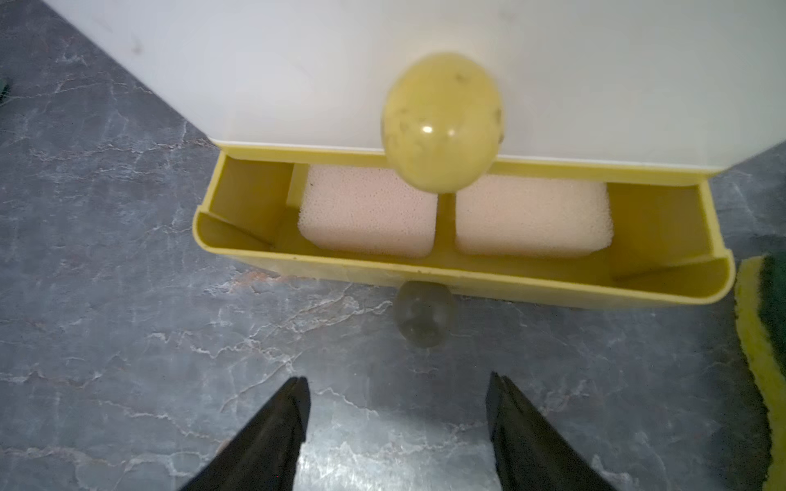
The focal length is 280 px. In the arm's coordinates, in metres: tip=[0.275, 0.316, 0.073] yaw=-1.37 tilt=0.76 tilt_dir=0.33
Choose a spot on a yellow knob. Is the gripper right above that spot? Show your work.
Yellow knob: at (443, 118)
Going straight down, the gripper lands at: (408, 371)
Offset right in the picture: about 0.016 m
Offset up in the picture: about 0.058 m
Picture right, in the arm's axes = (cos(yaw), sin(yaw)) = (cos(-1.37), sin(-1.37)) = (0.199, -0.980)
Picture up, in the arm's axes = (-sin(yaw), cos(yaw)) = (0.980, 0.199)
Move = offset right * picture right + offset up * picture up = 0.016 * (0.199, -0.980) + 0.058 * (0.980, 0.199) = (0.060, -0.004) m
Goal = tip + move = (0.275, 0.316) + (0.060, -0.004) = (0.335, 0.312) m
Length of the move = sqrt(0.060^2 + (-0.004)^2) = 0.060 m
Lined up (within 0.02 m)? 0.060 >= 0.02, so no
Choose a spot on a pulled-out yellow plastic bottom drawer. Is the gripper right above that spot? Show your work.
Pulled-out yellow plastic bottom drawer: at (667, 263)
Going straight down, the gripper lands at: (408, 371)
Offset right in the picture: about 0.110 m
Offset up in the picture: about 0.046 m
Picture right, in the arm's axes = (cos(yaw), sin(yaw)) = (cos(-1.37), sin(-1.37)) = (0.199, -0.980)
Picture up, in the arm's axes = (-sin(yaw), cos(yaw)) = (0.980, 0.199)
Move = offset right * picture right + offset up * picture up = 0.110 * (0.199, -0.980) + 0.046 * (0.980, 0.199) = (0.067, -0.099) m
Goal = tip + move = (0.275, 0.316) + (0.067, -0.099) = (0.342, 0.217) m
Length of the move = sqrt(0.067^2 + (-0.099)^2) = 0.120 m
Lined up (within 0.02 m)? 0.120 >= 0.02, so no
